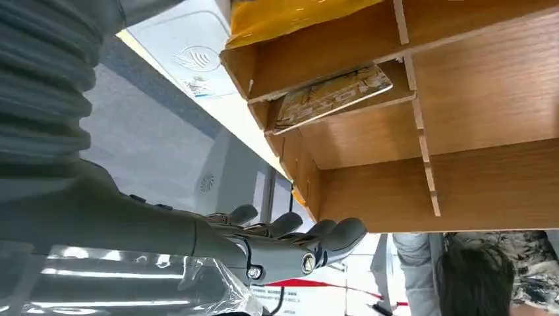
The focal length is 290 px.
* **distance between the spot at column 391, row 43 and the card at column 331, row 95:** 4.3 cm.
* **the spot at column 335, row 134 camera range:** 23.3 cm.
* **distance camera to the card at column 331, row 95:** 13.0 cm.
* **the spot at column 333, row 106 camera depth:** 11.7 cm.
